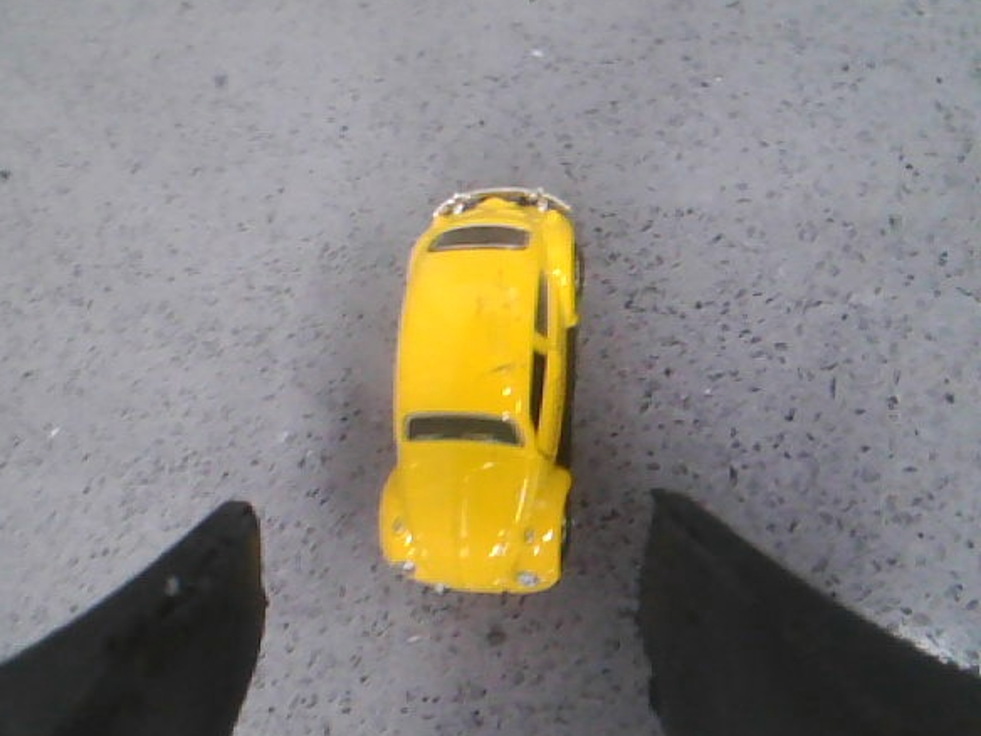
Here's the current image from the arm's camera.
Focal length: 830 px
Work out how far the gripper fingertips are from the small glossy yellow toy beetle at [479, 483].
About 3.3 in.
